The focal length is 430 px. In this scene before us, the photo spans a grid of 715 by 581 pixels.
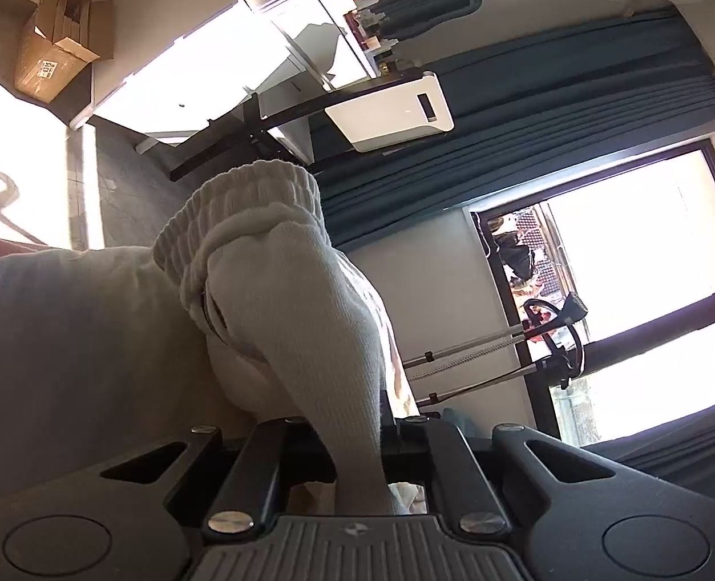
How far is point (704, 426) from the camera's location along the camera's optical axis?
137.7cm

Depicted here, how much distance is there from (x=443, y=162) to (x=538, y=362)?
92.8 centimetres

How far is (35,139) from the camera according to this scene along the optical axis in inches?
31.73

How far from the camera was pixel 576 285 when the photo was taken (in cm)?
187.6

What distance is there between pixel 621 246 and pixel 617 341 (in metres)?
0.46

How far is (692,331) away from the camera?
1.60 m

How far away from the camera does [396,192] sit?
72.39 inches

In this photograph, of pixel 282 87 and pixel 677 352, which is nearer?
pixel 282 87

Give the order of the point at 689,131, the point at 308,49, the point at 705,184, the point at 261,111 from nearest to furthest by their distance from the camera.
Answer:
the point at 308,49, the point at 261,111, the point at 689,131, the point at 705,184

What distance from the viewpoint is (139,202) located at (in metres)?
1.16

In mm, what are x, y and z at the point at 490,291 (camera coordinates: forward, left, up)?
(1797, -575, -3)

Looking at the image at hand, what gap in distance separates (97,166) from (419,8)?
1.22m

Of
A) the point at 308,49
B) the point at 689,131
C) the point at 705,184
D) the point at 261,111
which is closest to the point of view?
the point at 308,49

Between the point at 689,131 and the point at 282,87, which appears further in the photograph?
the point at 689,131

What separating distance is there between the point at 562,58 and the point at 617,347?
137.2 cm

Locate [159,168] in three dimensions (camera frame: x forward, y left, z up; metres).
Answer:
(1.290, 0.663, 0.413)

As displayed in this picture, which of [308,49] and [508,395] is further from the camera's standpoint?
[508,395]

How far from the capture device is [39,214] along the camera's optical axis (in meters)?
0.80

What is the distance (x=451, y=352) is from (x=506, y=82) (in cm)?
122.4

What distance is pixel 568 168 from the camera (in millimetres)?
1642

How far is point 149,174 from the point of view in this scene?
123.0 centimetres

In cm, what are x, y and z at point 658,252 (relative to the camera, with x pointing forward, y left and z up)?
(171.5, -147.3, 19.2)

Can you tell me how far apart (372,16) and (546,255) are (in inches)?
53.20
